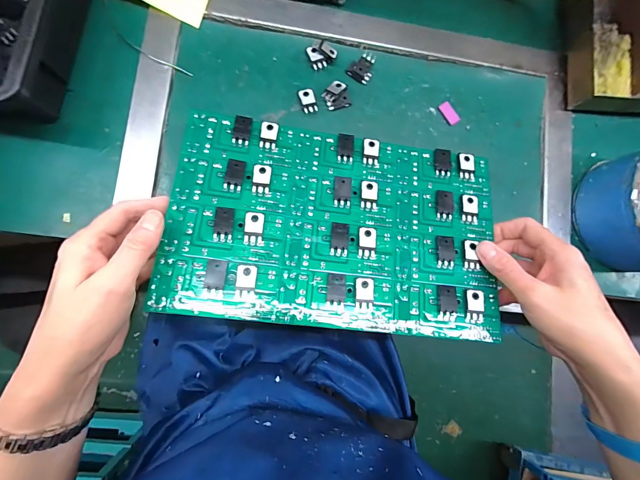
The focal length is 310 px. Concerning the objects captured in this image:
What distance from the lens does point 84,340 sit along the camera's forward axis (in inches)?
7.57

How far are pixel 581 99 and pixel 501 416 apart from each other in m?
1.18

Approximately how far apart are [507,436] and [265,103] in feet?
4.45

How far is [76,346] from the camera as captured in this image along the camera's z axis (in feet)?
0.62

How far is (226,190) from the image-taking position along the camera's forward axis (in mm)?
262

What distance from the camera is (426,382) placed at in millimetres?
1073

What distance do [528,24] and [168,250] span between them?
17.84 inches

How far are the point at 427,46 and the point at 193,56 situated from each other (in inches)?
9.81

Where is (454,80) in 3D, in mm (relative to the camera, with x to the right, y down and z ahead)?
(150, -178, 347)

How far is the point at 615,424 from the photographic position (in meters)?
0.23

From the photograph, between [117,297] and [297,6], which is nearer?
[117,297]

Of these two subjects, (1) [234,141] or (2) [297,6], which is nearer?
(1) [234,141]

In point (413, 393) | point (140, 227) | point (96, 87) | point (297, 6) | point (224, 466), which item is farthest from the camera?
point (413, 393)

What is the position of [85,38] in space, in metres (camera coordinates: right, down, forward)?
(-0.226, -0.195, 0.301)

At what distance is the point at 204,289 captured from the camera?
237 millimetres

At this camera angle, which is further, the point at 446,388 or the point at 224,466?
the point at 446,388

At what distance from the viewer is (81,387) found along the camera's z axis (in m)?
0.21

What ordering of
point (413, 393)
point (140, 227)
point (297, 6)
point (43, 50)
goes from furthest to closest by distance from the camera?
point (413, 393)
point (297, 6)
point (43, 50)
point (140, 227)

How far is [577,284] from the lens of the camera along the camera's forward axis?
226 millimetres

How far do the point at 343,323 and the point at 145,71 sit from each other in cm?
30.0

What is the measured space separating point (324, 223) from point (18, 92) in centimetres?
25.2

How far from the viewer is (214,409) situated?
28.4 cm

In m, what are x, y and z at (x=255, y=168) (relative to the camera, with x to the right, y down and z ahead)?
(-0.055, -0.062, 0.267)
